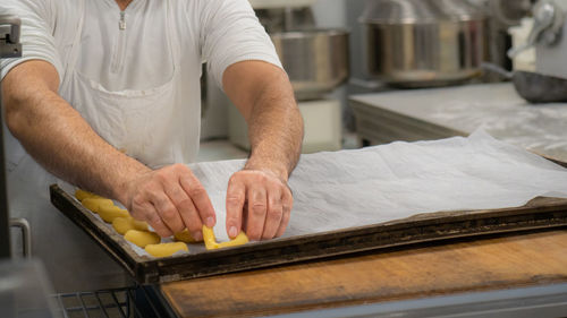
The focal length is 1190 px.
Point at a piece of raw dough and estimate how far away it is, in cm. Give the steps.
Location: (223, 245)
Endpoints: (203, 238), (247, 241)
Apparent span = sqrt((247 - 203)**2 + (241 - 238)**2) = 44 px
Actual span ~ 6.9 cm
Depth = focal length * actual span / apparent span = 1190 * 6.9 / 44 = 186.6 cm
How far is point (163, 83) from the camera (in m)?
2.576
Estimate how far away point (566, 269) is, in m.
1.764
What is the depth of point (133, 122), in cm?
252.2
